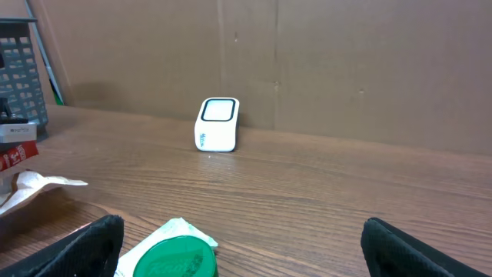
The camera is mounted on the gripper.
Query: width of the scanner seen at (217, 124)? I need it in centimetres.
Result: The estimated width of the scanner seen at (217, 124) is 9.3 centimeters.
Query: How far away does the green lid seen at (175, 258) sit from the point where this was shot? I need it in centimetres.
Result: Relative to the camera, the green lid seen at (175, 258) sits at a depth of 20.9 centimeters.
